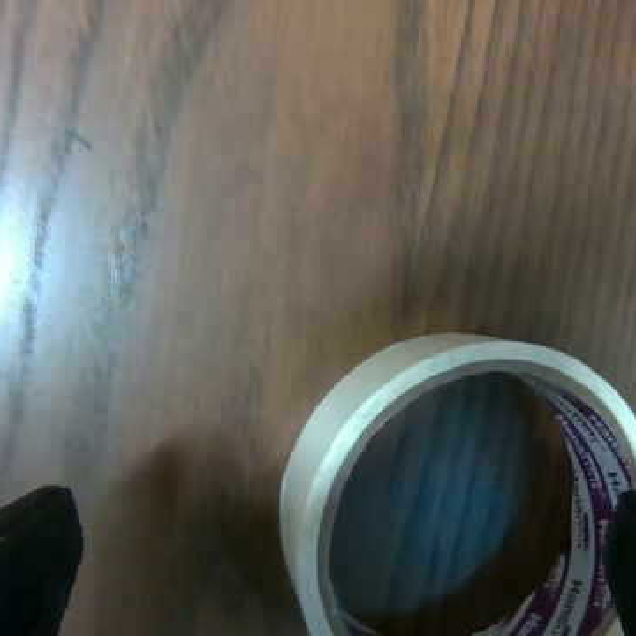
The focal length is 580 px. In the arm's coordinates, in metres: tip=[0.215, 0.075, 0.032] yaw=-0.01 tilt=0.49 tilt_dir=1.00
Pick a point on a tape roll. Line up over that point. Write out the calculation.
Tape roll: pixel (430, 361)
Going straight down, the gripper lands at: (298, 470)
Gap right in the image: about 0.028 m
Gap up in the image: about 0.023 m
Image right, in the arm's axes = (cos(yaw), sin(yaw)) = (cos(-0.01), sin(-0.01)) = (1.000, -0.010)
Image up, in the arm's axes = (-sin(yaw), cos(yaw)) = (0.010, 1.000)
Move = gap right * image right + gap up * image up = 0.028 * (1.000, -0.010) + 0.023 * (0.010, 1.000) = (0.028, 0.023) m
New position = tip + move = (0.215, 0.075) + (0.028, 0.023) = (0.243, 0.098) m
Distance to move = sqrt(0.028^2 + 0.023^2) = 0.036 m
Lined up to begin with (within 0.02 m)? 0.036 >= 0.02, so no
